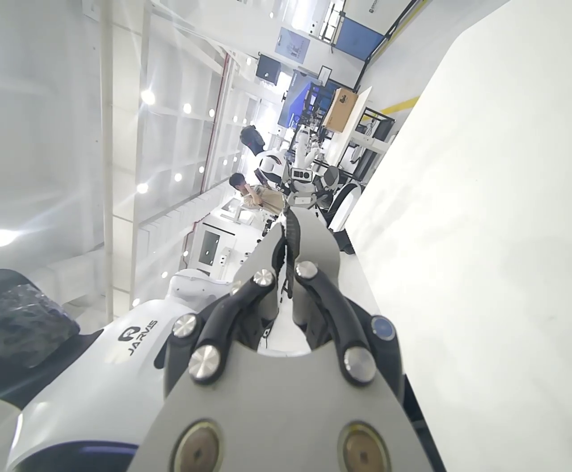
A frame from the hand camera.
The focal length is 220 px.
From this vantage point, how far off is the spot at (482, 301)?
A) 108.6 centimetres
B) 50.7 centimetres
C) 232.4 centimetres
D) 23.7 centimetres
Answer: D
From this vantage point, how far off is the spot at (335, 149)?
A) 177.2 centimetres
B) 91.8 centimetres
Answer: A
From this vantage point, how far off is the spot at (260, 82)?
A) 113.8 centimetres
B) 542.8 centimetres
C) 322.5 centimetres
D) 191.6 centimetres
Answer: B
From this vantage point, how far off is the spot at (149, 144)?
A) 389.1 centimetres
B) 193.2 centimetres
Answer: A
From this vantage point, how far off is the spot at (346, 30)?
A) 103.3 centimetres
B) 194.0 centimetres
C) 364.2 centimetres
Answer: C
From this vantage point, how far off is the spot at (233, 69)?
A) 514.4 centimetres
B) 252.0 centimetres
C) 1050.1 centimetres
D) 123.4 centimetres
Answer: A
